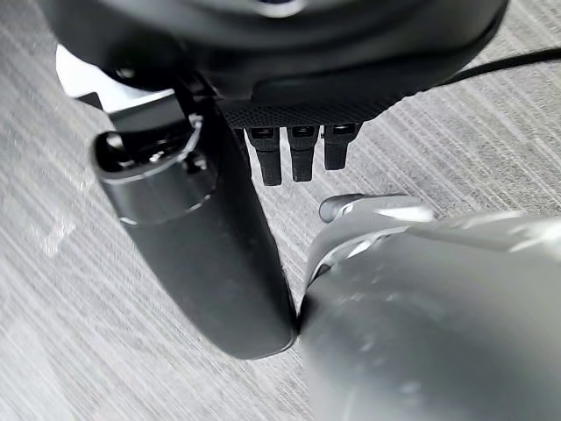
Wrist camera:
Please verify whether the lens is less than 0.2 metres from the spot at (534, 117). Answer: no
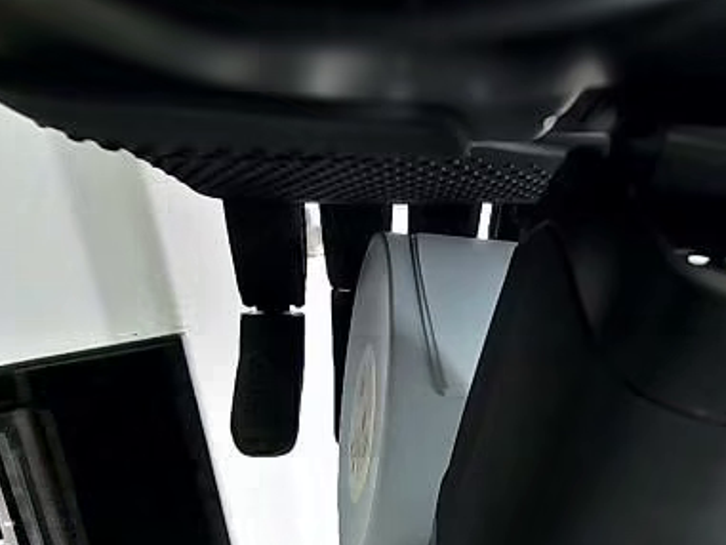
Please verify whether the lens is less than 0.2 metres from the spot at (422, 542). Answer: yes
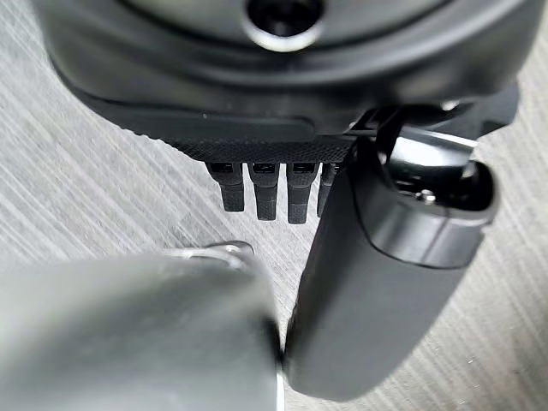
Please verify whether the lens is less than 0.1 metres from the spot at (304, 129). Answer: yes
